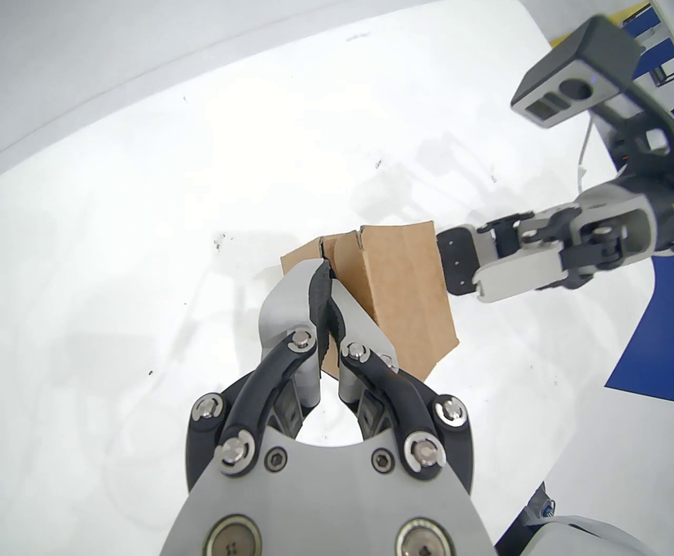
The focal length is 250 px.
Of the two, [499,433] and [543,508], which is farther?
[543,508]

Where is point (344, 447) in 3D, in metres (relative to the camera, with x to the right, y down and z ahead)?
(0.004, 0.040, 0.061)

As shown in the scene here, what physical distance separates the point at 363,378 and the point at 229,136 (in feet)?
0.760

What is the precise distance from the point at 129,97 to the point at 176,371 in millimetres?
228

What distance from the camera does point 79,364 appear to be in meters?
0.171

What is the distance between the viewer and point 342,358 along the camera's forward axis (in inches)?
3.53

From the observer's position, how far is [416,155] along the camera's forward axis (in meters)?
0.274

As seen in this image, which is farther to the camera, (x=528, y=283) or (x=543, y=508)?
(x=543, y=508)

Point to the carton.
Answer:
(405, 300)

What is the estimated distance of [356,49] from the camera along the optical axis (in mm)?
260

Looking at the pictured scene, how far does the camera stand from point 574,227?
14.1 cm

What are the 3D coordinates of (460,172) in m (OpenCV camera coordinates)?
(0.156, -0.132, 0.290)

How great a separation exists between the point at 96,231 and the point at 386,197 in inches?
9.94

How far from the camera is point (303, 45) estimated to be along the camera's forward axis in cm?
24.3

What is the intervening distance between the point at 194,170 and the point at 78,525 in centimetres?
28.8

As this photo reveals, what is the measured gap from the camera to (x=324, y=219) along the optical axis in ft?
0.777

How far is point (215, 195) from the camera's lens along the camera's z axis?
0.209m

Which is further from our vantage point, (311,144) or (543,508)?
(543,508)
